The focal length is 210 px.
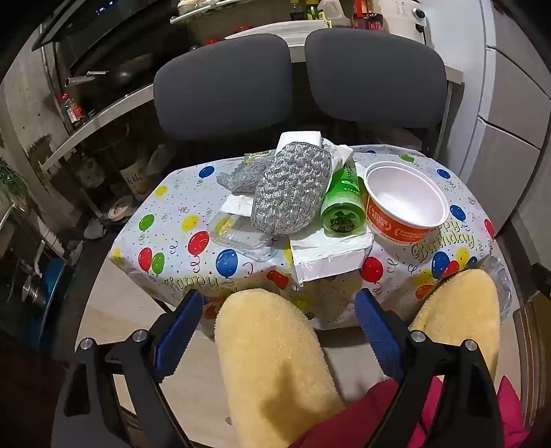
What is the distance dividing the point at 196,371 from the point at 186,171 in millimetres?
684

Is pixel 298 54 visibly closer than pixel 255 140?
Yes

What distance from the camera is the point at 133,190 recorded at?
1.093 m

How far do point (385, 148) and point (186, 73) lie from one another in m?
0.606

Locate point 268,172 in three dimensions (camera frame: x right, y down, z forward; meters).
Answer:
(-0.013, -0.088, 0.289)

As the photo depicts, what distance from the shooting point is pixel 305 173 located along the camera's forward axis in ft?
0.932

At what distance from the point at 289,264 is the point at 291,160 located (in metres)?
0.153

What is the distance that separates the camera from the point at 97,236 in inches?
46.46

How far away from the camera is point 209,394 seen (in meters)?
0.559

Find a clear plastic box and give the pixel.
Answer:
(241, 234)

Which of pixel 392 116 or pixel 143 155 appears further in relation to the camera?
pixel 143 155

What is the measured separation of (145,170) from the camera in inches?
40.65

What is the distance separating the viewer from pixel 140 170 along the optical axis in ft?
3.319

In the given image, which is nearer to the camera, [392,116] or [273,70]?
[273,70]

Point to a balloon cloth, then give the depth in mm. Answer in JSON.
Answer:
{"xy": [179, 241], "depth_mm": 375}

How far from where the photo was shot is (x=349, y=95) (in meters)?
0.433

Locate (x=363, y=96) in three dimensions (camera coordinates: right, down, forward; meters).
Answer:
(0.218, -0.355, 0.426)

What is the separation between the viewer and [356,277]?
0.324m

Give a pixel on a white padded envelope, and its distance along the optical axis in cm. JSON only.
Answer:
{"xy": [331, 255], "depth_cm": 29.7}

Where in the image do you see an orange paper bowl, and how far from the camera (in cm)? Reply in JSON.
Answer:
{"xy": [406, 203], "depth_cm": 33.4}

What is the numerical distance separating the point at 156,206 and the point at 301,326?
16.84 inches

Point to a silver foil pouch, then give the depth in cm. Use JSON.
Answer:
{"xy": [293, 190], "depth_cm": 28.9}
